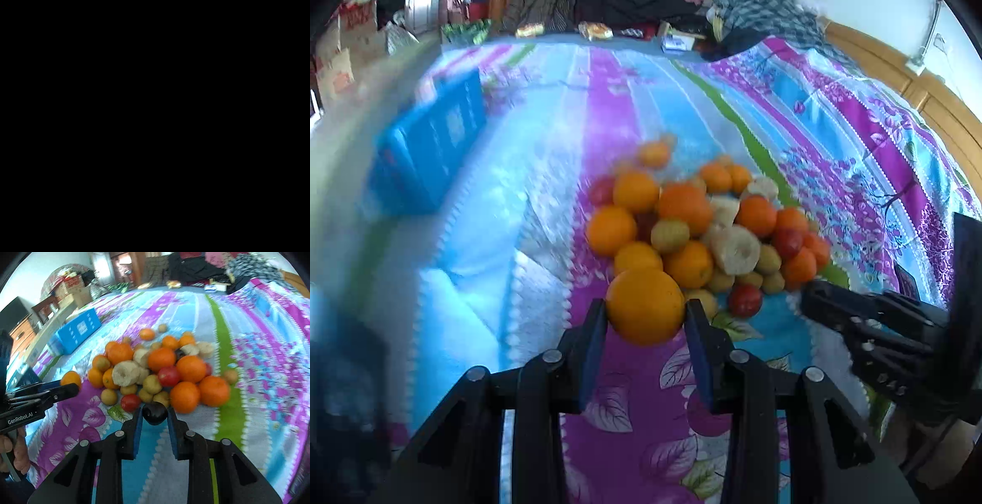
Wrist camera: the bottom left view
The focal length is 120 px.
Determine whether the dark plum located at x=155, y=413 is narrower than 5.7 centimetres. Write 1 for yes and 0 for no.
1

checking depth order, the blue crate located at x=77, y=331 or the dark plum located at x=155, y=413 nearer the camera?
dark plum

